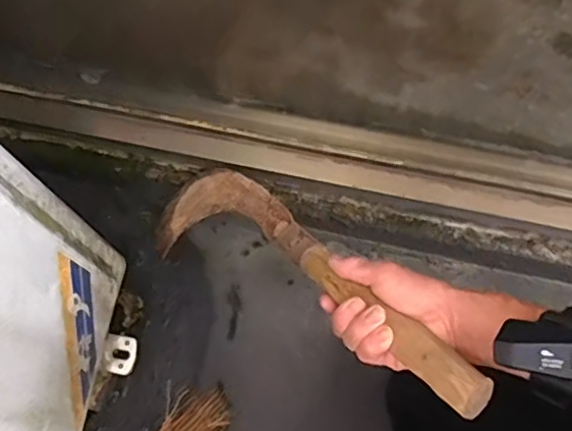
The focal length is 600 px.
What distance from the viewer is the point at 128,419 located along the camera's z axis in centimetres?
70.0

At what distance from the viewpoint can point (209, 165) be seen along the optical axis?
734 mm

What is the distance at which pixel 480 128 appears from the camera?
815 mm

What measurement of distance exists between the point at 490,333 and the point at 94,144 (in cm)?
52.2

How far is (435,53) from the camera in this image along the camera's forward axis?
34.40 inches

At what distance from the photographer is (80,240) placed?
1.829 ft

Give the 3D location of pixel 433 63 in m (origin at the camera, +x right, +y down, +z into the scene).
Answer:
(0.211, -0.218, 0.866)

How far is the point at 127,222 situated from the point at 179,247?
90 millimetres

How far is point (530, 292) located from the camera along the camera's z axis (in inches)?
29.34

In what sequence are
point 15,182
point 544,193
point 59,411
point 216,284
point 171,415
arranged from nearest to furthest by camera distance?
1. point 15,182
2. point 59,411
3. point 171,415
4. point 544,193
5. point 216,284

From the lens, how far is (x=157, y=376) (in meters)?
0.714

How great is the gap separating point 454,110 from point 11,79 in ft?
1.890

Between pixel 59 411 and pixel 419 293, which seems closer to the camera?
pixel 419 293

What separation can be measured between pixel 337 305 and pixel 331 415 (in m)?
0.227

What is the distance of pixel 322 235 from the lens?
0.770 meters

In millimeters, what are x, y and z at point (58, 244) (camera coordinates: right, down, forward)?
(-184, 23, 487)

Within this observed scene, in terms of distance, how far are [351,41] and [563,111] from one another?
0.307m

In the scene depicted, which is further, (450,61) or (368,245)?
(450,61)

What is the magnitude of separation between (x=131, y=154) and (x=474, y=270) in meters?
0.451

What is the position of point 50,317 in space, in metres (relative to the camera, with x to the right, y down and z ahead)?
(-0.193, 0.083, 0.493)

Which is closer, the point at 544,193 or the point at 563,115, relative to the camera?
the point at 544,193

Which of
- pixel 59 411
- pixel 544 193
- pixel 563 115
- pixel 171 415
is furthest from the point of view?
pixel 563 115

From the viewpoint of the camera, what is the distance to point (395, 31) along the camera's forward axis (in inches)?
33.75
